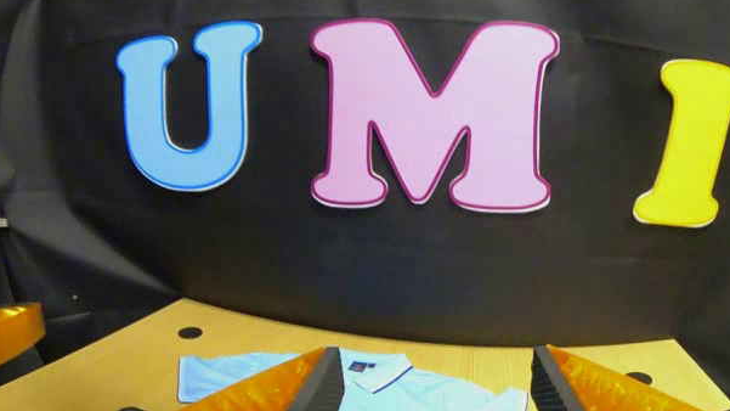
[request] Give me the range from the camera to the spot at pixel (473, 164).
[reply] 0.533m
[request] Please report the distance between the lens and the spot at pixel (164, 96).
[reply] 0.609m
[request] Which of the spot at pixel (610, 21) and the spot at pixel (269, 45) is the camera farther from?
[reply] The spot at pixel (269, 45)
